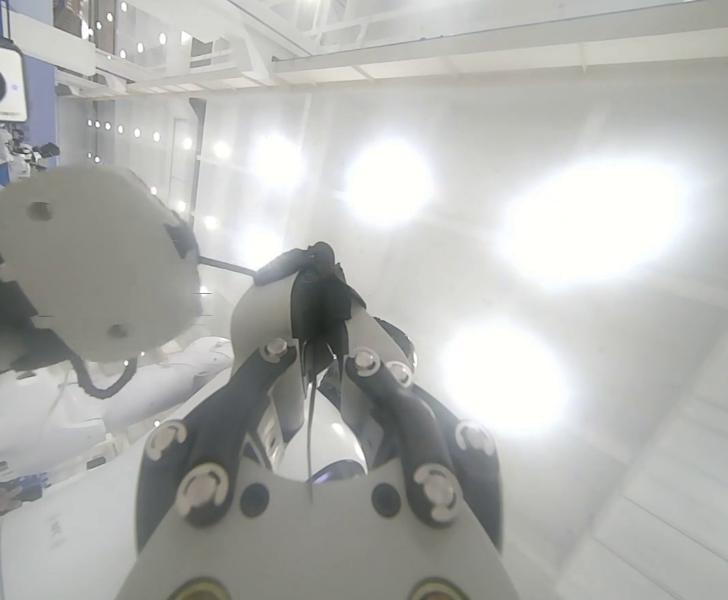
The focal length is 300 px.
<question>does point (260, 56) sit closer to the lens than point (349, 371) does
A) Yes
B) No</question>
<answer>B</answer>
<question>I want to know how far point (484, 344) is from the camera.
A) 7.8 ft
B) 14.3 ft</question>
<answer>A</answer>
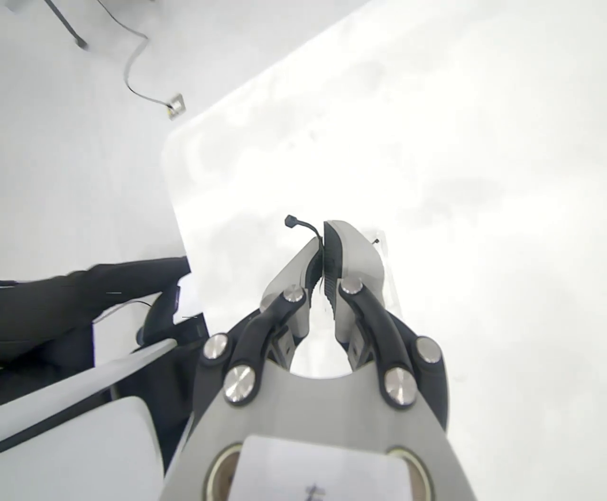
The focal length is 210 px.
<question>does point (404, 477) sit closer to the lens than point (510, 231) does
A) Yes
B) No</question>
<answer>A</answer>
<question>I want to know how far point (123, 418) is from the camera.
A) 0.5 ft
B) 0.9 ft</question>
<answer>B</answer>
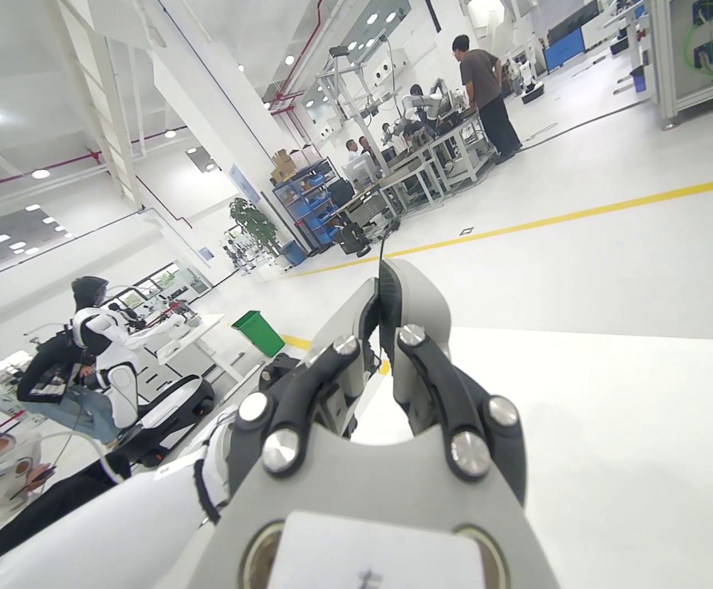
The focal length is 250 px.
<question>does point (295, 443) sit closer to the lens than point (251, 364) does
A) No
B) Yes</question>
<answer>B</answer>
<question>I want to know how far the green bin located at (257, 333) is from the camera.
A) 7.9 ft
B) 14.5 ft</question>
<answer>A</answer>
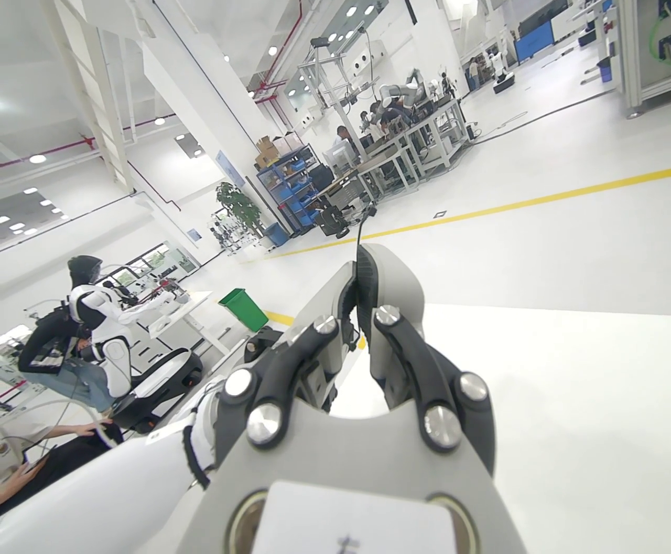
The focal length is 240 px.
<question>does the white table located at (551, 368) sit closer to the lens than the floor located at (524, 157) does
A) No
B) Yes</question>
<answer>B</answer>
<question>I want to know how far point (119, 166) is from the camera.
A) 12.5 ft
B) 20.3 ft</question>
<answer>B</answer>
